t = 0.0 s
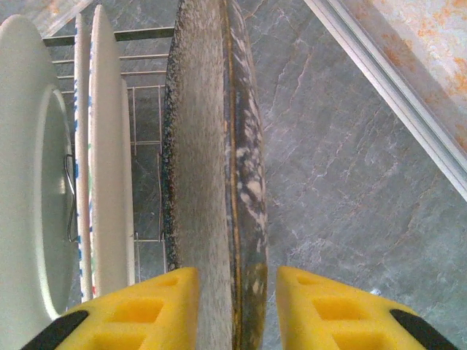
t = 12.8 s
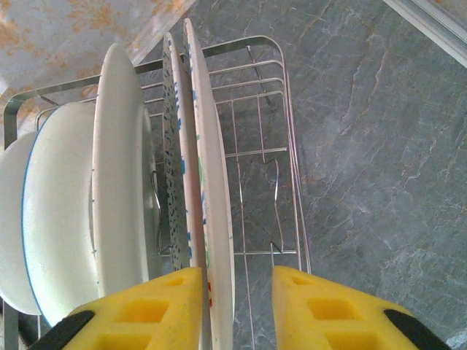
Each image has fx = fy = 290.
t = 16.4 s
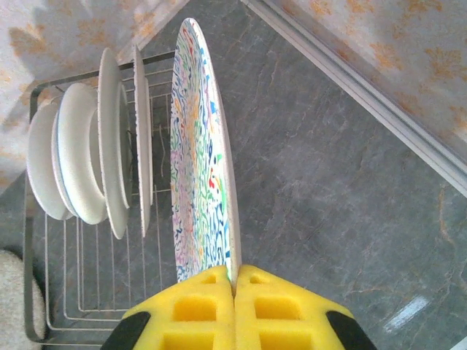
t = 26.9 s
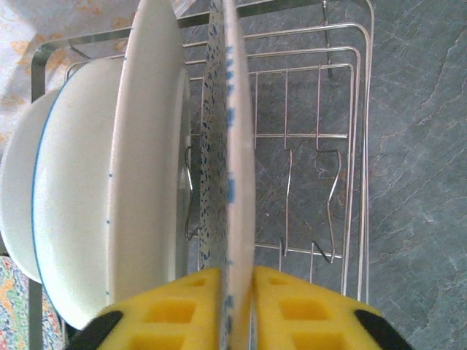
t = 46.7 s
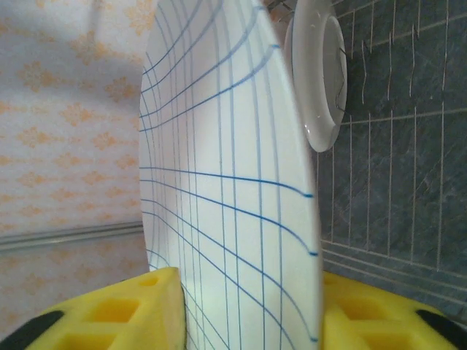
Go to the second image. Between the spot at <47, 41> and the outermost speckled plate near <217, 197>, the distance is 30.6 cm.
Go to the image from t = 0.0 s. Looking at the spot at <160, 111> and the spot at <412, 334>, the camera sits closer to the spot at <412, 334>.
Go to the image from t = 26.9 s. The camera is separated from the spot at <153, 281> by 9.9 cm.
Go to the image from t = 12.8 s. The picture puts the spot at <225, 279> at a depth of 10.1 cm.
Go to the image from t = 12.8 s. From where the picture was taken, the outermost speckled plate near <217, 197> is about 10.3 cm away.
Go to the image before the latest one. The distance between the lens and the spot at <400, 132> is 25.8 cm.
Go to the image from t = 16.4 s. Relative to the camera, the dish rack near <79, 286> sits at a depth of 52.4 cm.
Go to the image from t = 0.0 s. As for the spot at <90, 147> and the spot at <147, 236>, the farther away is the spot at <147, 236>.
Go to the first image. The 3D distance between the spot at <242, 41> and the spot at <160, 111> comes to 28.5 cm.
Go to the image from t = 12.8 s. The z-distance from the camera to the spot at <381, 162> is 29.9 cm.
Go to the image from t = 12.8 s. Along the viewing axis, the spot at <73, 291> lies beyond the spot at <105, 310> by 12.1 cm.
